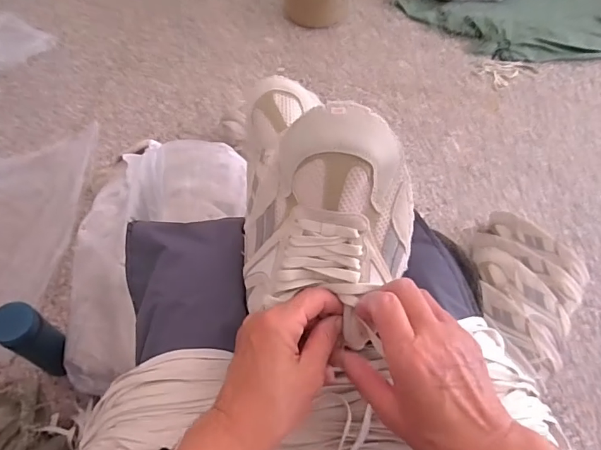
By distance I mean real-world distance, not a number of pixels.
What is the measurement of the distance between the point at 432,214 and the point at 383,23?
27.82 inches

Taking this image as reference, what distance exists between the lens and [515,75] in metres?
1.307

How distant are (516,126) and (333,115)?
1.078m

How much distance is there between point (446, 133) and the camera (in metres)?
1.171

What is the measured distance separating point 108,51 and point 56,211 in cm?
53.9

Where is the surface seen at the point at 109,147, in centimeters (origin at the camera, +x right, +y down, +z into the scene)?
(-46.0, -18.7, 107.7)

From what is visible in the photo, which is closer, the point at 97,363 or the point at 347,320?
the point at 347,320

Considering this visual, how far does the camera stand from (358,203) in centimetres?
33.5

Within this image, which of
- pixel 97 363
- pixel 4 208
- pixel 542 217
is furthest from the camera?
pixel 542 217

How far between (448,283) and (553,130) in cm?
100.7

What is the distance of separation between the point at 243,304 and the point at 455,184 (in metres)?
0.827

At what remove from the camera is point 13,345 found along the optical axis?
68.8 centimetres

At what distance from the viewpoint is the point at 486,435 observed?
0.944ft

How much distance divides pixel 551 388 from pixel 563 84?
0.876 metres

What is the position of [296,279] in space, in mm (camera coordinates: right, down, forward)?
(-3, 42, 354)

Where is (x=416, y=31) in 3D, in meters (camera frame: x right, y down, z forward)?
(0.359, -0.597, 1.386)

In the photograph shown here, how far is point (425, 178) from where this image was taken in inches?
43.56

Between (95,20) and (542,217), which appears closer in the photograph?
(542,217)

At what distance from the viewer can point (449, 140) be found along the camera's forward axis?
1160 millimetres

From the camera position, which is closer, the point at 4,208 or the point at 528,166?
the point at 4,208

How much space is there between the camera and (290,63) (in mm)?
1270

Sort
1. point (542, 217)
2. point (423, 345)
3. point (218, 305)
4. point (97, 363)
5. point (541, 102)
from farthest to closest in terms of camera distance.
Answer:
1. point (541, 102)
2. point (542, 217)
3. point (97, 363)
4. point (218, 305)
5. point (423, 345)

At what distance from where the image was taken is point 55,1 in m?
1.330
